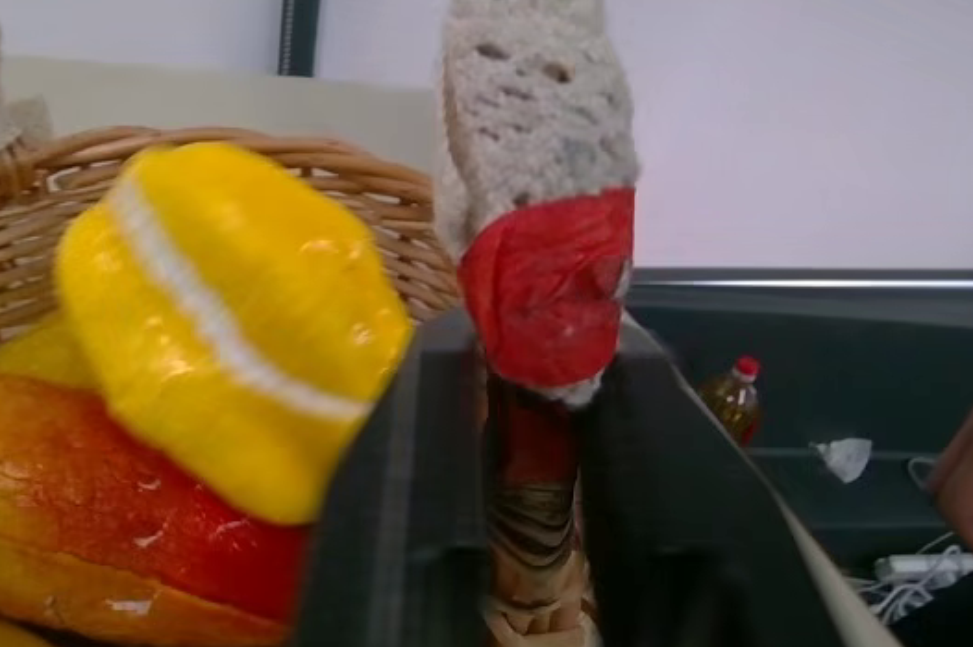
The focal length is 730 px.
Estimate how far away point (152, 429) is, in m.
0.150
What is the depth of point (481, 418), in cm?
6.3
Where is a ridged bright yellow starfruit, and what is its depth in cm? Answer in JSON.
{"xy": [226, 318], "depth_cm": 14.9}
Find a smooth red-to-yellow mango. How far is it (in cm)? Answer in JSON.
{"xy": [43, 494], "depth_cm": 14.5}
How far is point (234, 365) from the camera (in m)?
0.148
